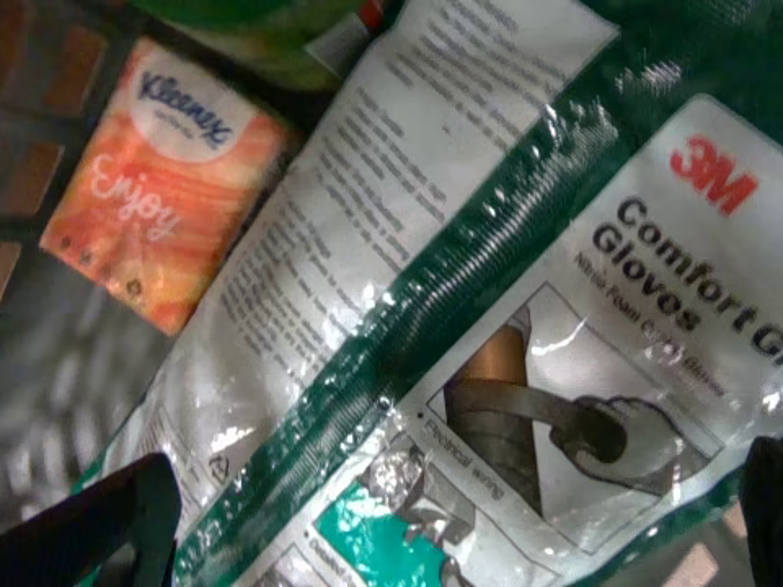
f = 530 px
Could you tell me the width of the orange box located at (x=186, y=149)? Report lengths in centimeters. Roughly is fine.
Probably around 5 centimeters.

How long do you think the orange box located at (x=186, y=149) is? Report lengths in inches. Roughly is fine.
It comes to about 3 inches.

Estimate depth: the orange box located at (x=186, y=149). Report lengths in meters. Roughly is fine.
Around 0.15 meters.

